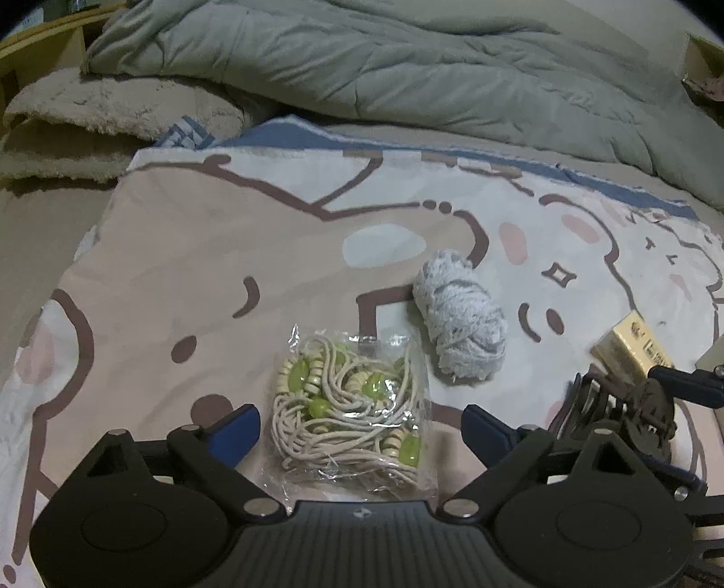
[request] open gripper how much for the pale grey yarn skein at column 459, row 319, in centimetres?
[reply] around 4.5 cm
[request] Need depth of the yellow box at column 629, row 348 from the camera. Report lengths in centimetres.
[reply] around 17.5 cm
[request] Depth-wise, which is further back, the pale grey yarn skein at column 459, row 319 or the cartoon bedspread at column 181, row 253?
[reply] the cartoon bedspread
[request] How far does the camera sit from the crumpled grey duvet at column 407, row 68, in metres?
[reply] around 0.395 m
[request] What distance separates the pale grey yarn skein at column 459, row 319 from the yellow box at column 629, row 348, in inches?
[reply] around 5.1 in
